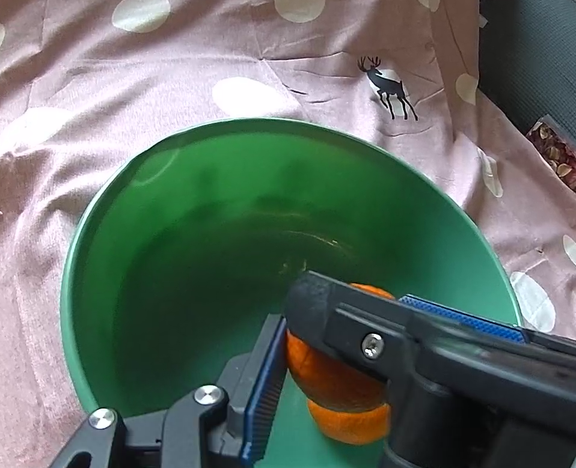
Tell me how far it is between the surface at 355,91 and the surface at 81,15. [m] about 0.329 metres
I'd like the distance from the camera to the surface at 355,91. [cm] about 40.3 centimetres
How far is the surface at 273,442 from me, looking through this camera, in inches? about 6.3 inches
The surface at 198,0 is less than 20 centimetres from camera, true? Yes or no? no
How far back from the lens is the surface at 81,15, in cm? about 29.7 centimetres
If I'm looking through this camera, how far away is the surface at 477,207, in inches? about 13.8 inches
